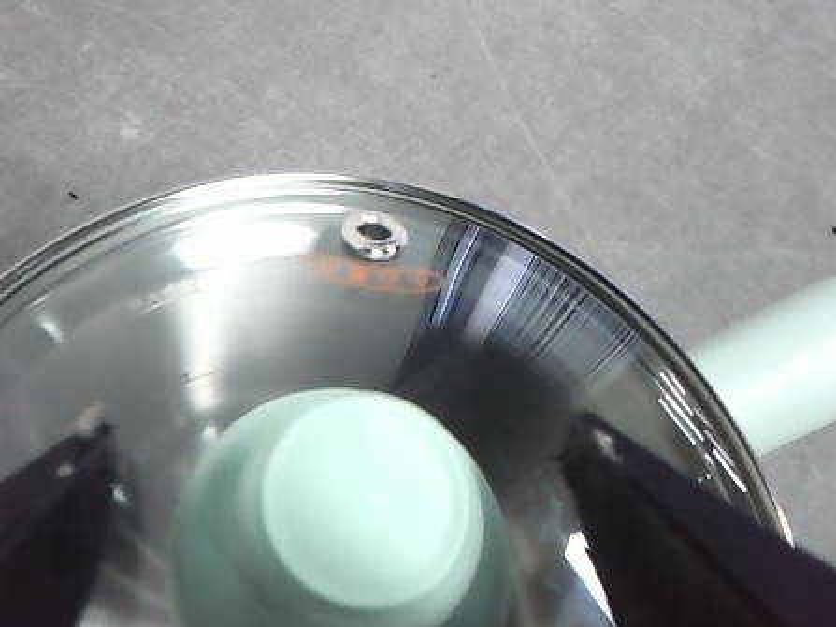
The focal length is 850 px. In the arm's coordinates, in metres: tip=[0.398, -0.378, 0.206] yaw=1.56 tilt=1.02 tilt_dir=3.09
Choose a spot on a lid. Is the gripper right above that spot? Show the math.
Lid: pixel (292, 296)
Going straight down, the gripper lands at: (350, 444)
Gap right in the picture ~ -0.009 m
Gap up in the picture ~ 0.039 m
Picture right, in the arm's axes = (cos(yaw), sin(yaw)) = (cos(1.56), sin(1.56)) = (0.011, 1.000)
Picture up, in the arm's axes = (-sin(yaw), cos(yaw)) = (-1.000, 0.011)
Move = gap right * picture right + gap up * picture up = -0.009 * (0.011, 1.000) + 0.039 * (-1.000, 0.011) = (-0.039, -0.009) m
New position = tip + move = (0.398, -0.378) + (-0.039, -0.009) = (0.359, -0.387) m
Distance to move = sqrt((-0.039)**2 + (-0.009)**2) = 0.040 m
Lined up (within 0.02 m)? 0.040 >= 0.02, so no
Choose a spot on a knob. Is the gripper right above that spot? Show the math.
Knob: pixel (358, 523)
Going straight down, the gripper lands at: (350, 444)
Gap right in the picture ~ 0.000 m
Gap up in the picture ~ -0.017 m
Picture right, in the arm's axes = (cos(yaw), sin(yaw)) = (cos(1.56), sin(1.56)) = (0.011, 1.000)
Picture up, in the arm's axes = (-sin(yaw), cos(yaw)) = (-1.000, 0.011)
Move = gap right * picture right + gap up * picture up = 0.000 * (0.011, 1.000) + (-0.017) * (-1.000, 0.011) = (0.017, 0.000) m
New position = tip + move = (0.398, -0.378) + (0.017, 0.000) = (0.415, -0.378) m
Distance to move = sqrt(0.017**2 + 0.000**2) = 0.017 m
Lined up (within 0.02 m)? 0.017 < 0.02, so yes
